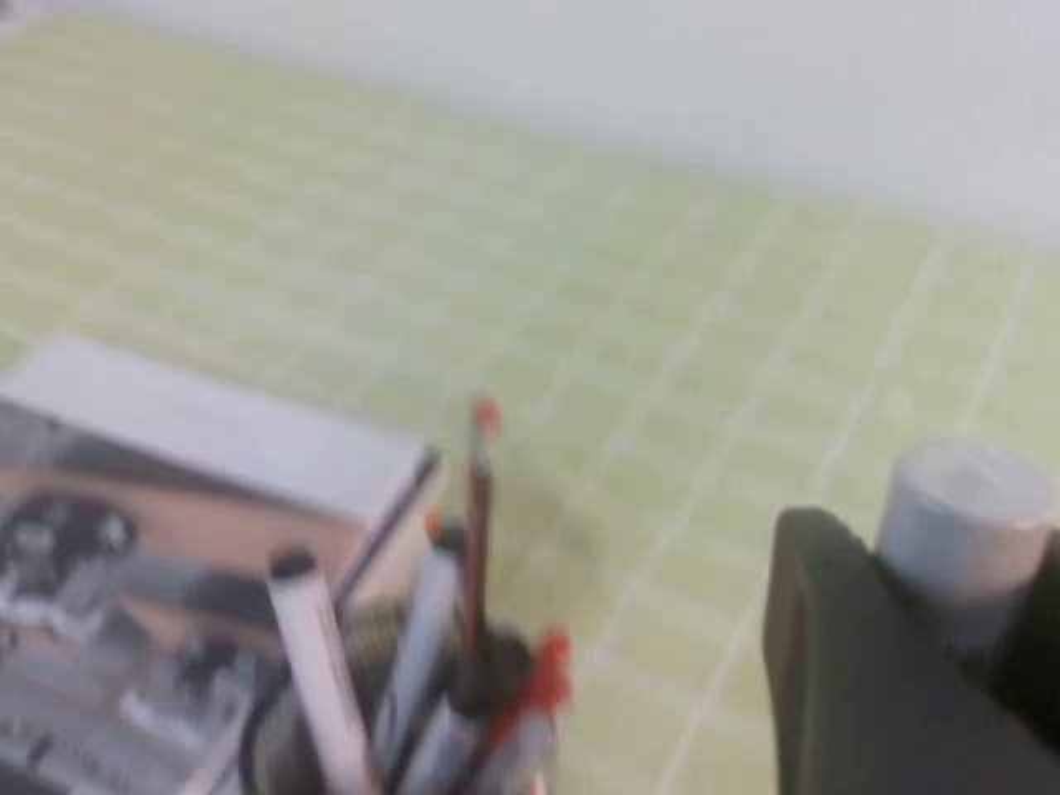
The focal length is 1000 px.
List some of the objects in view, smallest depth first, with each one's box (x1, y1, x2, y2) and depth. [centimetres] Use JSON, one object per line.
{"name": "white marker pen", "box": [268, 548, 379, 795], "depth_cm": 28.8}
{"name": "white marker pen", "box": [469, 709, 556, 795], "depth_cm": 29.2}
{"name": "white marker pen", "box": [399, 699, 489, 795], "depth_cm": 29.3}
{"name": "white marker pen", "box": [373, 542, 460, 783], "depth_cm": 31.7}

